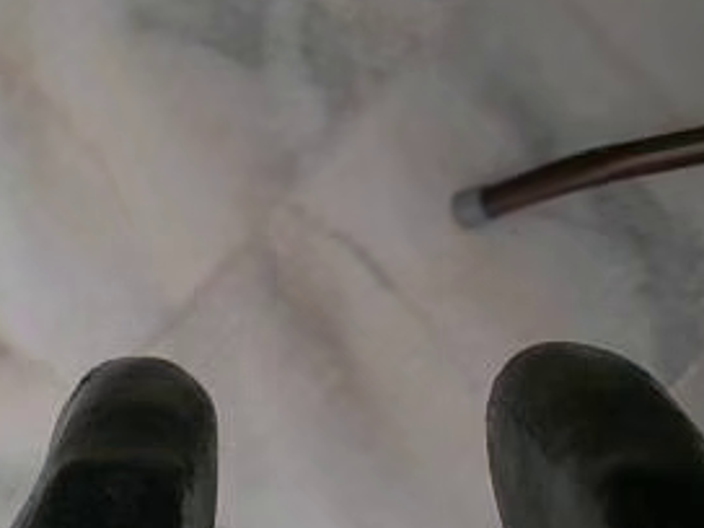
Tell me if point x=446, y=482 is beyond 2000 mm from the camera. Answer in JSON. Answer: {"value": false}
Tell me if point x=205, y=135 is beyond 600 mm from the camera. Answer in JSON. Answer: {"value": true}
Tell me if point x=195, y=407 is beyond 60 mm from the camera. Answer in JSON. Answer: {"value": true}
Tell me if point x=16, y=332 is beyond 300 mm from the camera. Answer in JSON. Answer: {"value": true}
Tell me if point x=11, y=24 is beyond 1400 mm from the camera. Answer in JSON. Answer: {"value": false}
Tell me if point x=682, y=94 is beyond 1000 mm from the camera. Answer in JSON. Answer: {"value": false}
